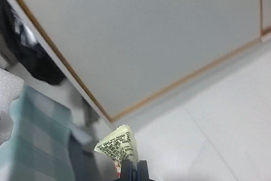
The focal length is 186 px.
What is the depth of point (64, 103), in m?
1.090
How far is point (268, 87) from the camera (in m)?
0.654
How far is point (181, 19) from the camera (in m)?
0.494
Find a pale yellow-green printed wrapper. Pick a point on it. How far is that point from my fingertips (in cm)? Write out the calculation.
Where the fingertips would meet: pixel (135, 169), depth ≈ 12.9 cm
Pale yellow-green printed wrapper: pixel (119, 145), depth ≈ 13.7 cm
Ahead = object depth - fingertip depth = 13.7 - 12.9 = 0.8 cm
Right of the fingertips ≈ -1.2 cm
Down from the fingertips ≈ -1.6 cm
Total distance = √(ahead² + right² + down²) = √(0.8² + (-1.2)² + (-1.6)²) = 2.2 cm
